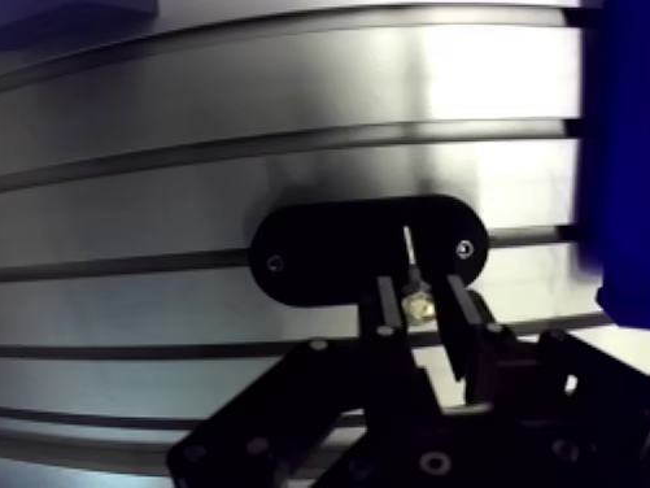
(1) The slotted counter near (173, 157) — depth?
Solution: 8.5 inches
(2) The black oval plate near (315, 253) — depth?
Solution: 8.3 inches
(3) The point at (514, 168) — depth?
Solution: 8.1 inches
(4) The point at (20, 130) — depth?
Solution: 8.0 inches
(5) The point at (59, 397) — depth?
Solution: 10.3 inches
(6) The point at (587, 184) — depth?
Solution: 8.1 inches
